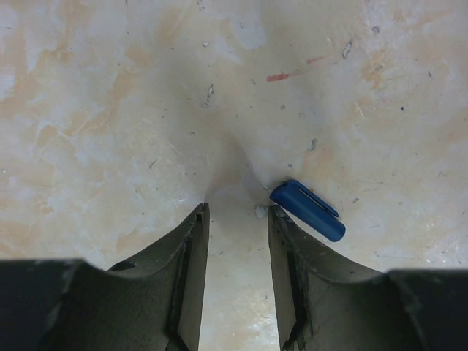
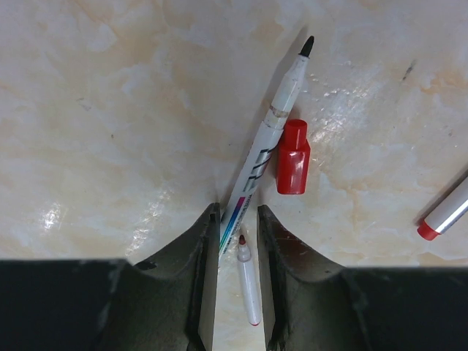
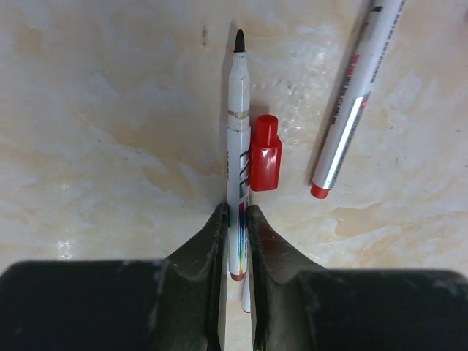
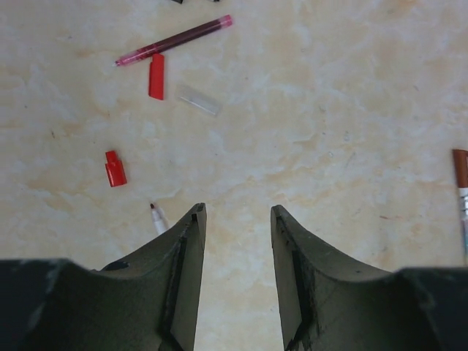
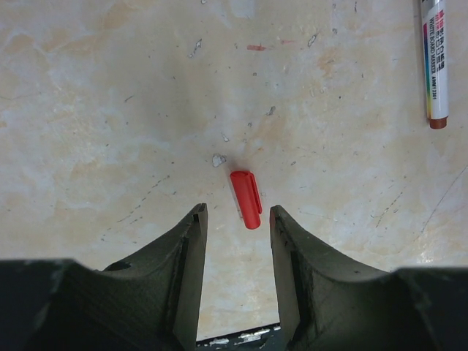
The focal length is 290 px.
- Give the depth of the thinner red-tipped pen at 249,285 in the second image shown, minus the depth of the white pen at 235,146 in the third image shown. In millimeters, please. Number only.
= 68
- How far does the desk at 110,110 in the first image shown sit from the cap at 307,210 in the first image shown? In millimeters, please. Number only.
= 107
